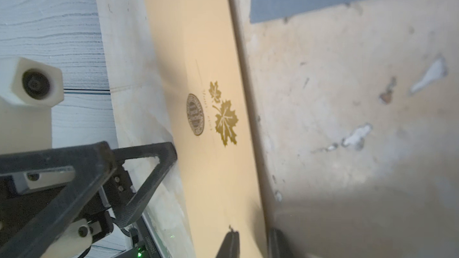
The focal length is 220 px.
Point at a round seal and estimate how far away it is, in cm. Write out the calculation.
Position in the image: (193, 105)
Endpoints: (191, 93), (199, 134)
Size in pixels = √((199 - 191)² + (134 - 93)²) = 42 px
Actual size ≈ 2.4 cm
Depth = focal length × actual size / size in pixels = 220 × 2.4 / 42 = 12.6 cm
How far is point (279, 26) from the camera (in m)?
0.072
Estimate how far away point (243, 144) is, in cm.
9.5
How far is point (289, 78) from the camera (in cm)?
7.3
